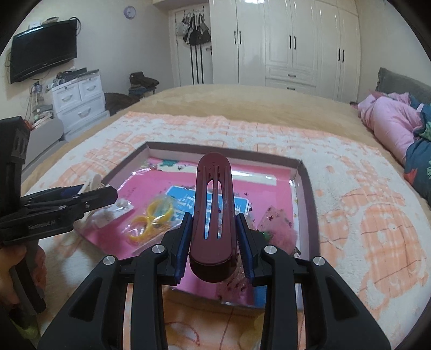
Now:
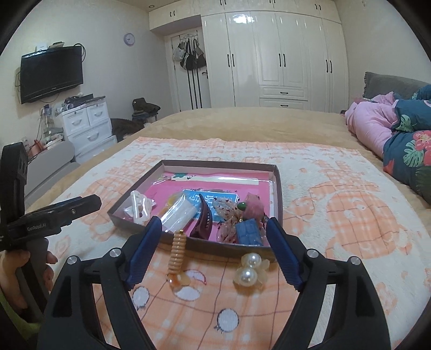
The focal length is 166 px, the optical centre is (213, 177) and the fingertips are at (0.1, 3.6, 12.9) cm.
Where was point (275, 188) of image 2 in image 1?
[301, 192]
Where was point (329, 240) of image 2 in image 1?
[363, 277]
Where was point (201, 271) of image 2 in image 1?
[192, 326]
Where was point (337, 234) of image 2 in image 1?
[371, 266]
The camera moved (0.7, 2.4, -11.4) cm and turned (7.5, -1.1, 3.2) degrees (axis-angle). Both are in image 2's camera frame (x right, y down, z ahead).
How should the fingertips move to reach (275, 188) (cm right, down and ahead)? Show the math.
In image 1: (301, 192)
Lens distortion: too large to triangulate
Estimated depth ~ 32.3 cm
Right of the camera ~ 12.7 cm
Down from the camera ~ 2.2 cm
From the fingertips = (right, down, depth) - fingertips = (12.7, 2.2, 32.3) - (0.1, 3.6, 12.9) = (12.6, -1.4, 19.4) cm
Is that point where the fingertips would close? no
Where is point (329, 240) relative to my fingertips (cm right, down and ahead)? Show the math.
In image 1: (363, 277)
Lens distortion: too large to triangulate
Estimated depth ~ 20.2 cm
Right of the camera ~ 18.5 cm
Down from the camera ~ 10.2 cm
From the fingertips = (right, down, depth) - fingertips = (18.5, 10.2, 20.2) - (0.1, 3.6, 12.9) = (18.4, 6.6, 7.3) cm
Is that point where the fingertips would close? no
